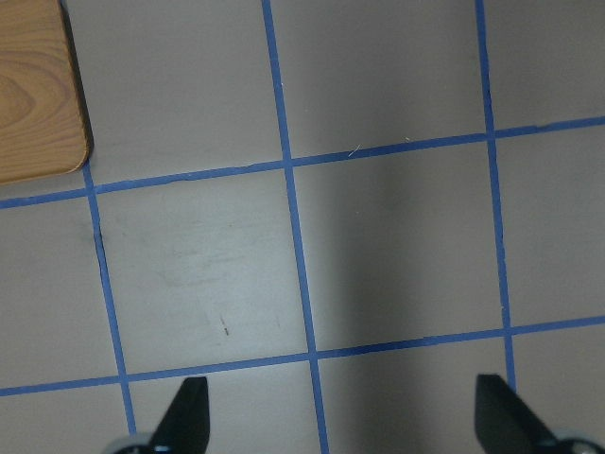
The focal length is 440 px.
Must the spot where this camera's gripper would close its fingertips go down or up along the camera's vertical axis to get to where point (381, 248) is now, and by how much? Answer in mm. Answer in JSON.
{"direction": "up", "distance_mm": 32}

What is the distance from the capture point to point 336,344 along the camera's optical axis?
1.782 ft

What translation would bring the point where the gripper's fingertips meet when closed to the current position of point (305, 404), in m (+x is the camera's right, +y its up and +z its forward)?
(-0.013, -0.166, 0.391)

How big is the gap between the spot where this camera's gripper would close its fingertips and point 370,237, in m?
0.38

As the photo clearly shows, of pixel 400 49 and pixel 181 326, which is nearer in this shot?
pixel 400 49

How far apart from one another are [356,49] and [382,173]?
0.15 meters

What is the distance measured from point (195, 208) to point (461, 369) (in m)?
0.38

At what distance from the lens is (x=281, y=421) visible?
1.820 ft

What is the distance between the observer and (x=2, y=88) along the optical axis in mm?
517

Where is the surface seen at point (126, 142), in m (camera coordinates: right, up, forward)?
(-0.216, 0.100, 0.523)

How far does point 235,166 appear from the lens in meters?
0.52

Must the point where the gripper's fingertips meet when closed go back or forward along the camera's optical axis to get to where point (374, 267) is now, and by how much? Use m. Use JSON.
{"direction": "forward", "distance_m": 0.372}

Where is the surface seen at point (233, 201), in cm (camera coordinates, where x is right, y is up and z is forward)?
(-8.8, 2.9, 52.8)

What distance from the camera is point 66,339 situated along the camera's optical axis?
0.55m

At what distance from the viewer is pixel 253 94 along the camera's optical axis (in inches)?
20.25

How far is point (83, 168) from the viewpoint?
0.53 metres

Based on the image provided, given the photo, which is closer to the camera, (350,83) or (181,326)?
(350,83)

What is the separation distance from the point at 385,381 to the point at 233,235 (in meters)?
0.26

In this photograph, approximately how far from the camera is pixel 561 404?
1.789ft

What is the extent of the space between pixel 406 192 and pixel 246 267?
0.21 meters

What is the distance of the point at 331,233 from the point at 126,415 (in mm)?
351

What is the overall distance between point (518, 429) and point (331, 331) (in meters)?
0.43

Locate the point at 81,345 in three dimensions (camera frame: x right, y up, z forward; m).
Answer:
(-0.283, -0.150, 0.549)

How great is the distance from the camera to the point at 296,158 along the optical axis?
52.1 centimetres
